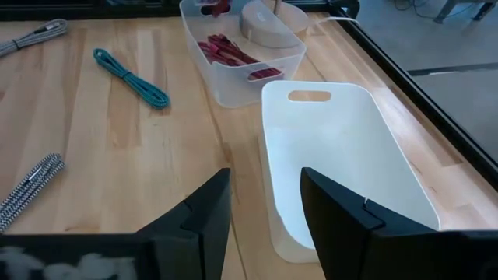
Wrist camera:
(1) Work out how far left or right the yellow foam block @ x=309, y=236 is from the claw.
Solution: There isn't a yellow foam block in this view.
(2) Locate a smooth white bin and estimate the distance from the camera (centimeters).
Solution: x=341, y=168, 33.4cm
